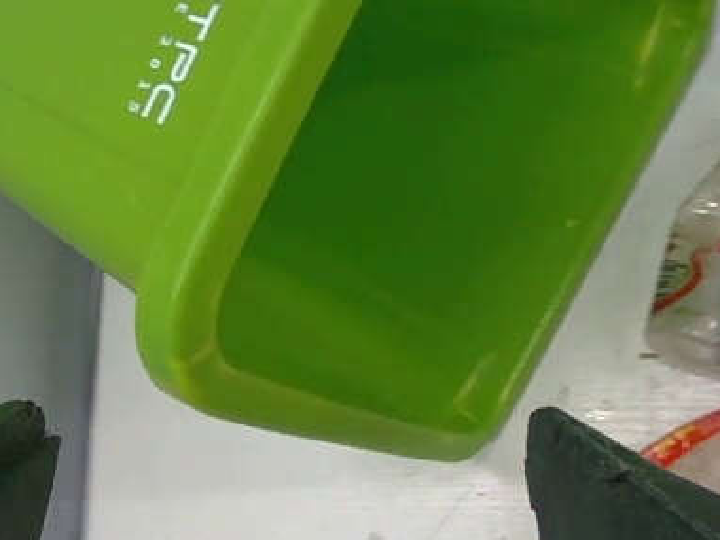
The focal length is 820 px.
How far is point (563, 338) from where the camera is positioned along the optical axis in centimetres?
48.8

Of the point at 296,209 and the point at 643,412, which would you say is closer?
the point at 643,412

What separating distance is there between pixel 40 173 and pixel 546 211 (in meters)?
0.292

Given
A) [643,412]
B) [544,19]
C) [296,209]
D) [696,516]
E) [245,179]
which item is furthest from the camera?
[296,209]

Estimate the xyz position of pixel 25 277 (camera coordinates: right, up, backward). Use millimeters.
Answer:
(-254, -6, -608)

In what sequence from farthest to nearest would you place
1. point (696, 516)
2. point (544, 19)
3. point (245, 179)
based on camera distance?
point (544, 19) > point (245, 179) > point (696, 516)

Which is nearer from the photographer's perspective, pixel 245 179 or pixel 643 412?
pixel 245 179

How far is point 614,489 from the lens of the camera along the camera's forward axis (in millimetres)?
103

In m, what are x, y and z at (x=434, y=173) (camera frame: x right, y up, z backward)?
(0.047, 0.061, -0.531)

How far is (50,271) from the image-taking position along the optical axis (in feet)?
2.080

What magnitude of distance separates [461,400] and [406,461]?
0.195 feet

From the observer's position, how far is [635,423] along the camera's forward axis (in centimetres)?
46.0

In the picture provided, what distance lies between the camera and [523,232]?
1.629ft

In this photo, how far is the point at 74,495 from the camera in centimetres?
60.5

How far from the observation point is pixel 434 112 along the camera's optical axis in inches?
21.37

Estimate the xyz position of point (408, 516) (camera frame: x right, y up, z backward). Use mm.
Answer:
(29, -151, -495)

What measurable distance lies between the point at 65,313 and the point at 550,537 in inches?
22.69

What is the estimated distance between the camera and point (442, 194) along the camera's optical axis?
1.725ft

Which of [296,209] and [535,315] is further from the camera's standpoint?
[296,209]

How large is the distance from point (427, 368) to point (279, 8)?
0.284 meters

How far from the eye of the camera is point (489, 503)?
478 mm

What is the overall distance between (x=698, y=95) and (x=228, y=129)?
0.349m

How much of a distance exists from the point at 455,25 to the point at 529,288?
0.589 feet
